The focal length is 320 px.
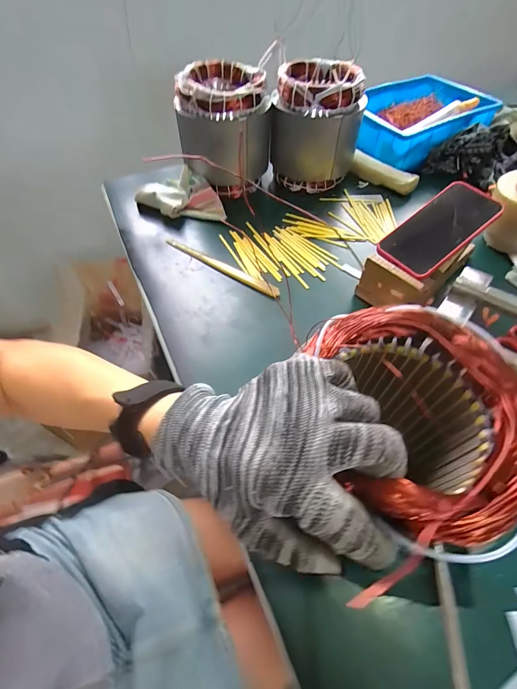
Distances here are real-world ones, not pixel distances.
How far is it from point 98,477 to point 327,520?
0.52 m

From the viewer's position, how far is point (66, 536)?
412mm

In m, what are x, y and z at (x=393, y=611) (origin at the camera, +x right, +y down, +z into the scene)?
(0.108, 0.213, 0.257)

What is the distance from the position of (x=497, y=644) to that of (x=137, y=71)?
1.33m

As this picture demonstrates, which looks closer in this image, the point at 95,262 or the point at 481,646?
the point at 481,646

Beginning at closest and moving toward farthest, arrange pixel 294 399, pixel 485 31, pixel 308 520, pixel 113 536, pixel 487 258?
pixel 308 520 < pixel 294 399 < pixel 113 536 < pixel 487 258 < pixel 485 31

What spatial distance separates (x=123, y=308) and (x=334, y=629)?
0.96 m

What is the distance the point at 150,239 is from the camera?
0.53 m

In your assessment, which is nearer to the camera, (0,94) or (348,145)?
(348,145)

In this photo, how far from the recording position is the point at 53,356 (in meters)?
0.28

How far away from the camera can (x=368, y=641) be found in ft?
0.83

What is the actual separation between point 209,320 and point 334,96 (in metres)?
0.39

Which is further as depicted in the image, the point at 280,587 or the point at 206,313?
the point at 206,313

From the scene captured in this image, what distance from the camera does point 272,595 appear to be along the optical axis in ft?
0.90

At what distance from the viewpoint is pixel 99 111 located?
3.529ft

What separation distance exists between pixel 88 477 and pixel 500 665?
0.55 meters

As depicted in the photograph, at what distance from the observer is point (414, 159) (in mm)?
629

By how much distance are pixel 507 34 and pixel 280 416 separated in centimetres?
186.6

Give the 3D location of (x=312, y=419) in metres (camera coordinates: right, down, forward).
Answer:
(0.026, 0.036, 0.153)

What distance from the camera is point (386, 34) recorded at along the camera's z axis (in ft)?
3.90

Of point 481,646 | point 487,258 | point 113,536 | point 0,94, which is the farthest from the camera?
point 0,94

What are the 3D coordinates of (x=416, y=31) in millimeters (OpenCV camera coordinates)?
(587, -1164, 1200)

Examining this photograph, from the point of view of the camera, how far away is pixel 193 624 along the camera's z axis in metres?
0.38
